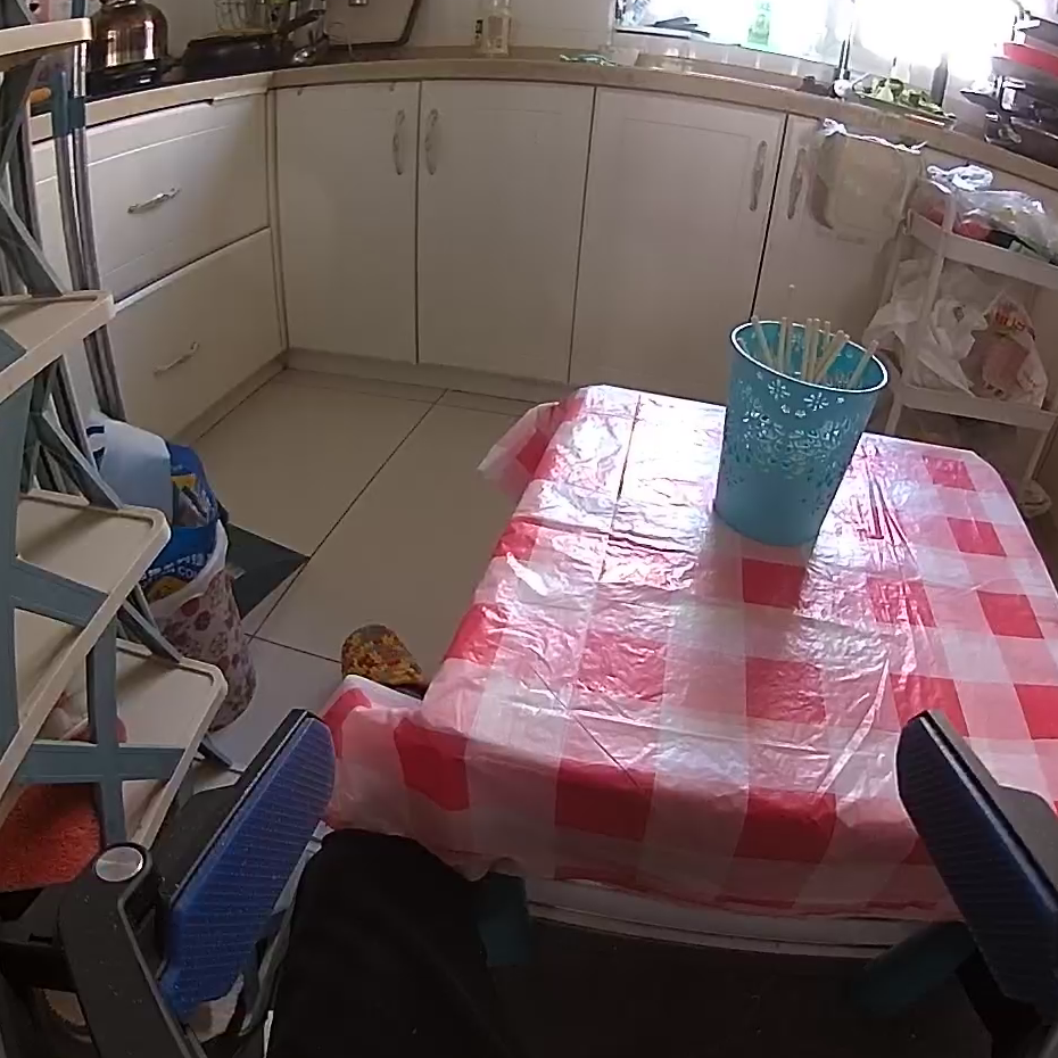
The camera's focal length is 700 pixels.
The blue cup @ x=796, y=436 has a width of 11 centimetres.
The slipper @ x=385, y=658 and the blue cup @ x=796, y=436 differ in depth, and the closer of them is the blue cup.
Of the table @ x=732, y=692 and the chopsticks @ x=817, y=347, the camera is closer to the table.
